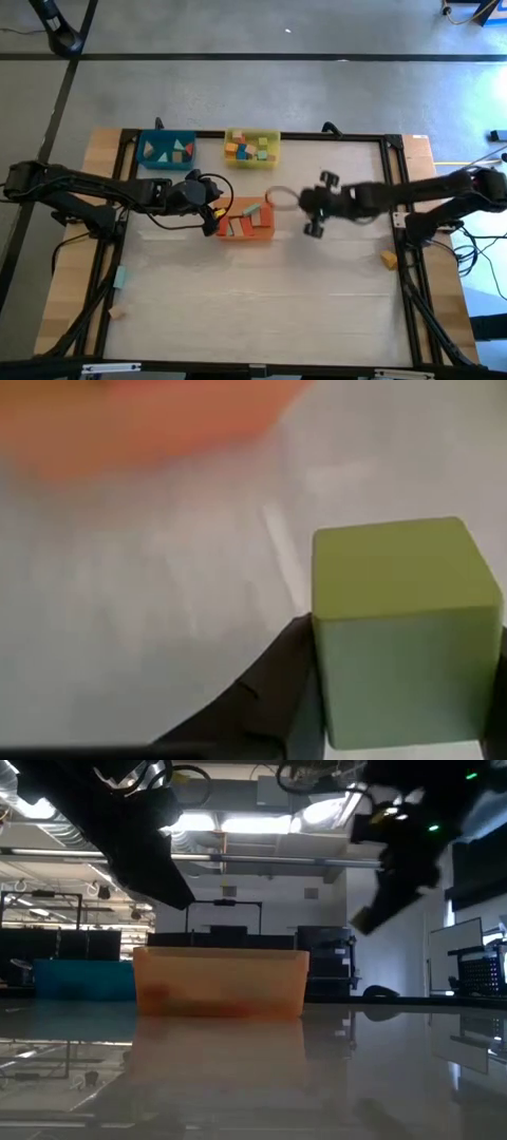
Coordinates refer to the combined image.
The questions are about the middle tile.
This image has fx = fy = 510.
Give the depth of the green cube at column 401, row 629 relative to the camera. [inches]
The green cube at column 401, row 629 sits about 3 inches away.
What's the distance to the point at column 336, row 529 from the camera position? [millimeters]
Roughly 104 millimeters from the viewpoint.
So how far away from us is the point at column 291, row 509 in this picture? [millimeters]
Roughly 222 millimeters from the viewpoint.
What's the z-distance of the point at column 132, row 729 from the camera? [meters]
Depth: 0.20 meters.
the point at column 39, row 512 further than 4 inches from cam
Yes.
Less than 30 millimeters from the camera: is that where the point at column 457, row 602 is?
No.
